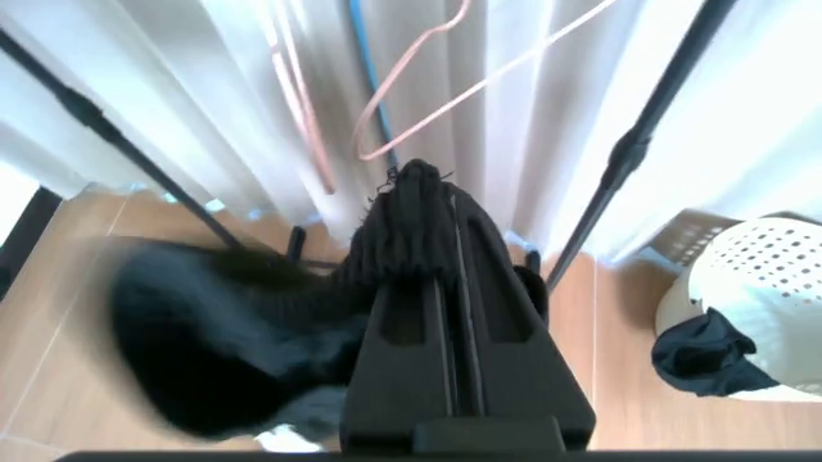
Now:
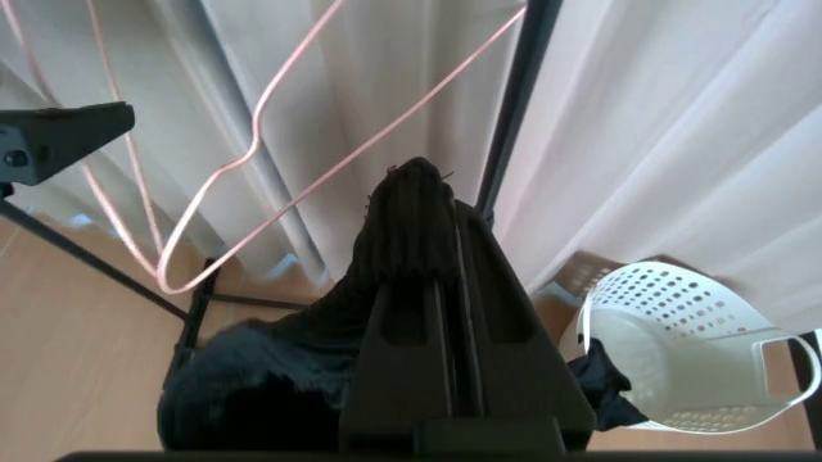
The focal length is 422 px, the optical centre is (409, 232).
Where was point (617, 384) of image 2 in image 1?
[740, 345]
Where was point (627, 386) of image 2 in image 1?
[751, 349]
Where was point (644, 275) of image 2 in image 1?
[762, 234]
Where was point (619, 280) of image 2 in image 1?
[732, 241]
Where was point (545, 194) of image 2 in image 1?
[661, 142]
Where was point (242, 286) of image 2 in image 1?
[327, 252]
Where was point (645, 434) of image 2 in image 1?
[759, 404]
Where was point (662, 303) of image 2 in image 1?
[780, 267]
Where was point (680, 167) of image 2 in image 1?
out of view
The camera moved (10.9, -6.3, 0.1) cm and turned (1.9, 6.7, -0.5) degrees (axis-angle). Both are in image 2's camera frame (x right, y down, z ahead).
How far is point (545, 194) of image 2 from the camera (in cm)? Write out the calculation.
Same point in image 1: (661, 142)
Lens distortion: small
With the camera's turn undone = (661, 142) rotated by (-1.9, -6.7, 0.5) degrees = (598, 163)
Parallax in x = 598 - 545 = 53 px
Pixels from centre = 598 - 409 = 189 px
Depth = (focal length · move right - pixels from centre · move ahead) / parallax = (422 · 10.9 - 189 · 0.1) / 53 = (4599.8 - 18.9) / 53 = 4580.9 / 53 = 86.4 cm
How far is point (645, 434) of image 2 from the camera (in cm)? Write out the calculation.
Same point in image 1: (759, 404)
Lens distortion: small
With the camera's turn undone = (759, 404) rotated by (-1.9, -6.7, 0.5) degrees = (685, 408)
Parallax in x = 685 - 645 = 40 px
Pixels from centre = 685 - 409 = 276 px
Depth = (focal length · move right - pixels from centre · move ahead) / parallax = (422 · 10.9 - 276 · 0.1) / 40 = (4599.8 - 27.6) / 40 = 4572.2 / 40 = 114.3 cm
